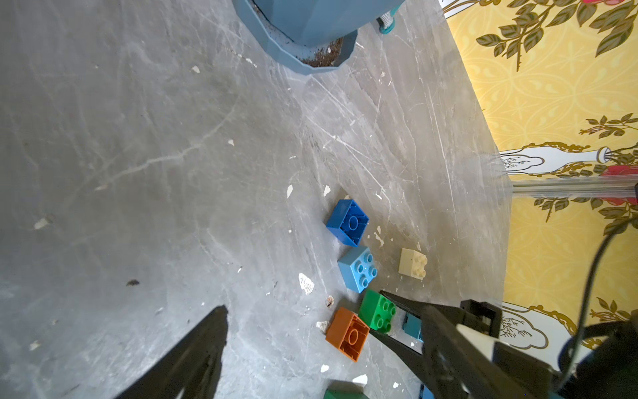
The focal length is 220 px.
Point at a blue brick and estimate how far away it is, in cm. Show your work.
Location: (349, 220)
Opposite edges: (332, 213), (364, 230)
Size in pixels = √((364 - 332)² + (230 - 213)²) = 36 px
Actual size ≈ 3.8 cm
Depth = focal length × actual size / size in pixels = 220 × 3.8 / 36 = 23.2 cm
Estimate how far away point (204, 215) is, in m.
0.15
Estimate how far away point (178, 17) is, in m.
0.15
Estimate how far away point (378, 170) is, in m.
0.28
